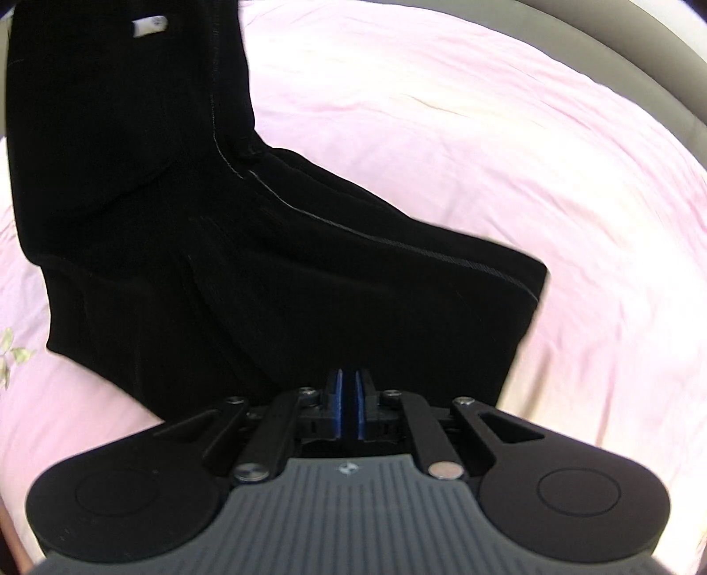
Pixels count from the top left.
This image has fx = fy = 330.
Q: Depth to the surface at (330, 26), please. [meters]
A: 0.607 meters
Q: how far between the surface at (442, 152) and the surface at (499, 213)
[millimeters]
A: 123 millimeters
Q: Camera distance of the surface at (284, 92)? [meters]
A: 0.479 meters
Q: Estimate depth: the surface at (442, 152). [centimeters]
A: 41.0 centimeters
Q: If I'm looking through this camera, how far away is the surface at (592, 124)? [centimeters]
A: 47.3 centimeters
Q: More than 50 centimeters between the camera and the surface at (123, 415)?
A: nope
